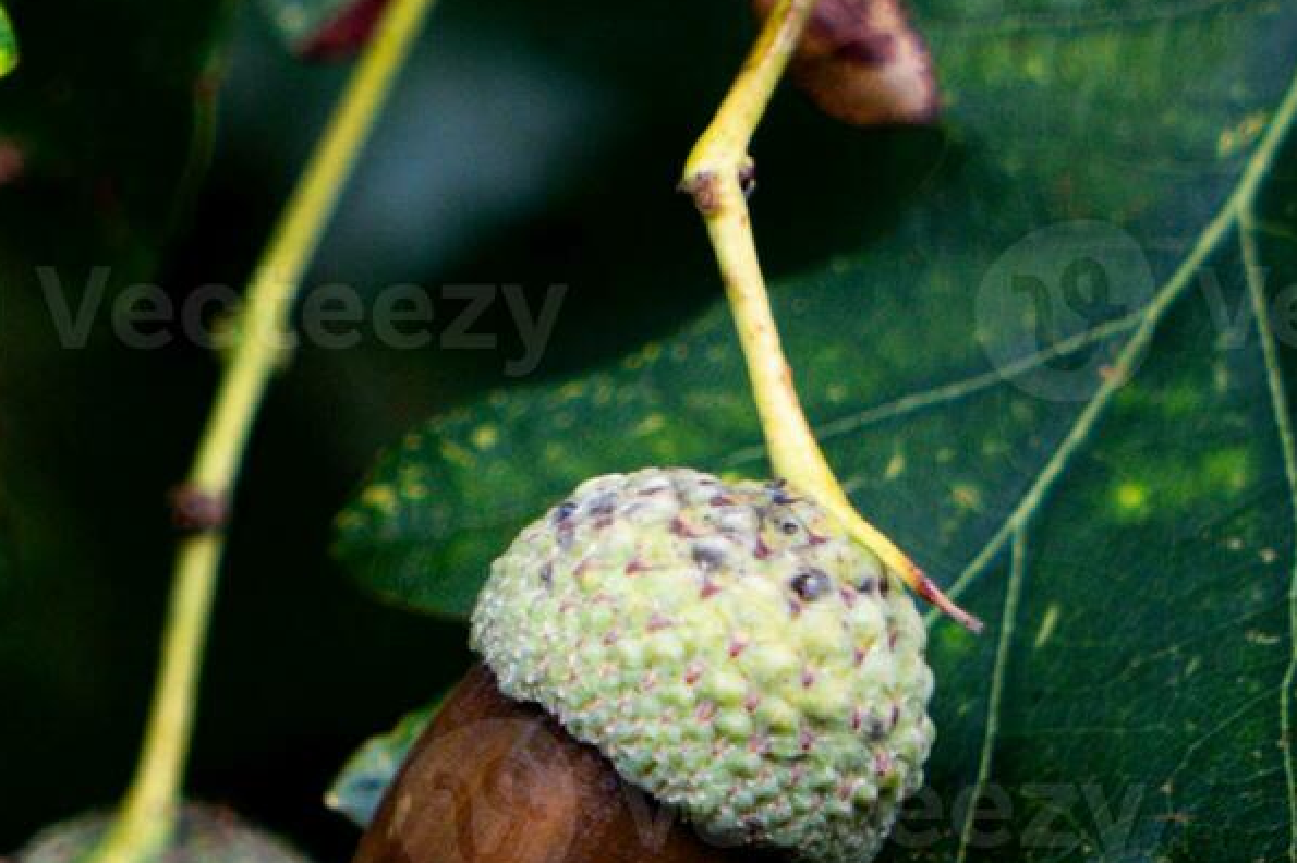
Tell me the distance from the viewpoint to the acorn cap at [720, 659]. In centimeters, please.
12.6 cm.
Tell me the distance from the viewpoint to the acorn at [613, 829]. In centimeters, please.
12.7 cm.
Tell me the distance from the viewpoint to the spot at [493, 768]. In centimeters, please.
13.0 cm.
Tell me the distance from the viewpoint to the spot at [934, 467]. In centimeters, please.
14.5 cm.
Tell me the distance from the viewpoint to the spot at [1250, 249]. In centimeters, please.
14.9 cm.
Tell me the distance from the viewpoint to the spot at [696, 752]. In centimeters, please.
12.6 cm.
